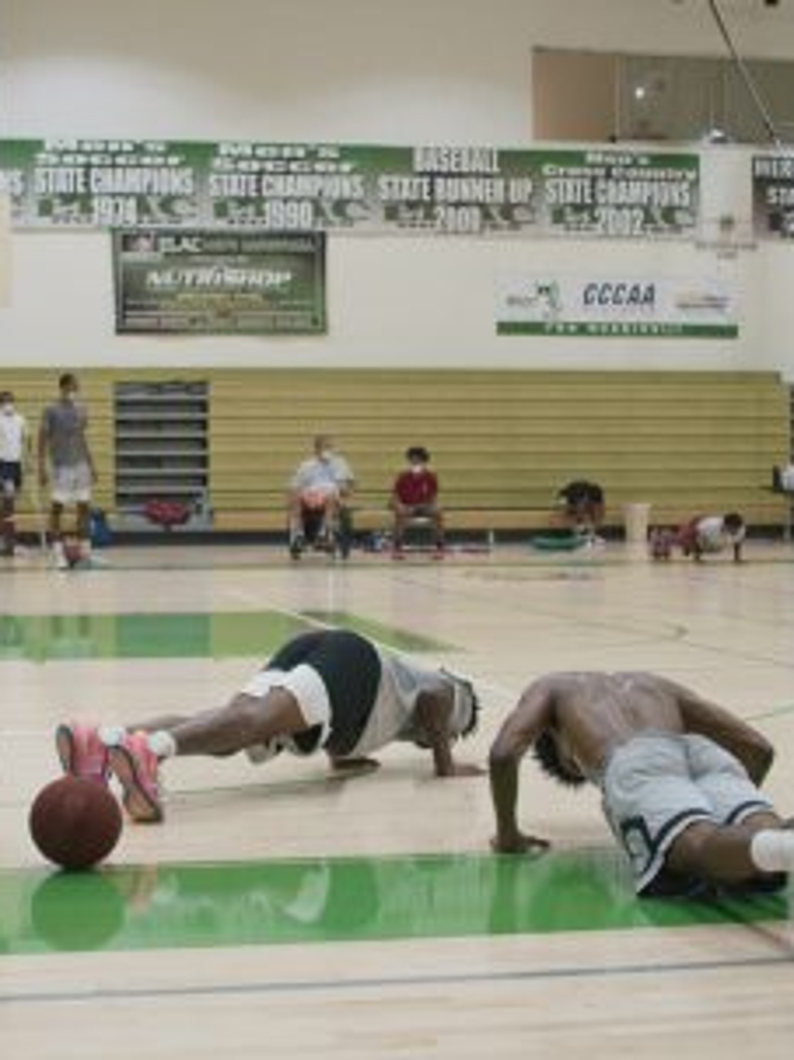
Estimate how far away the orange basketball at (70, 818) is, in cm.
435.2
